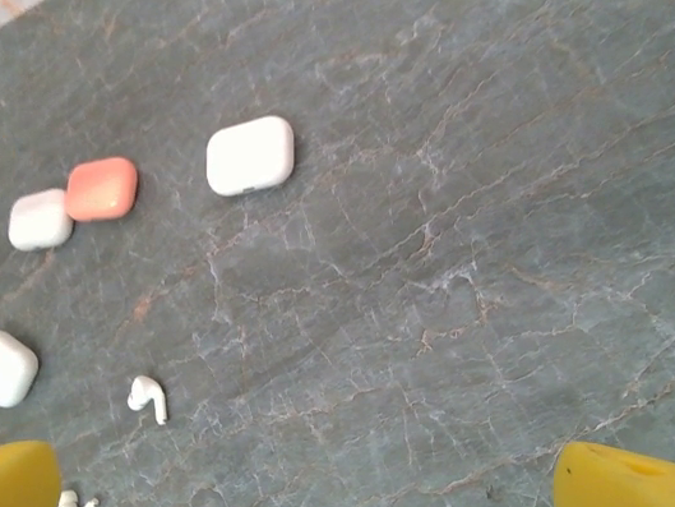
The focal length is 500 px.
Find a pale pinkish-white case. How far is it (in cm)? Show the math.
Location: (41, 219)
Edges: (31, 195), (45, 248)
Size in the image = sqrt((45 - 31)**2 + (248 - 195)**2) = 55 px
Real size ~ 4.4 cm
Depth = focal length * real size / size in the image = 500 * 4.4 / 55 = 40.0 cm
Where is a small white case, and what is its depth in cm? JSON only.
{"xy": [3, 365], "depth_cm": 35.7}
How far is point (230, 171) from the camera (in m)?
0.310
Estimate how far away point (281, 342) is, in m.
0.287
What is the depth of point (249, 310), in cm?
30.1
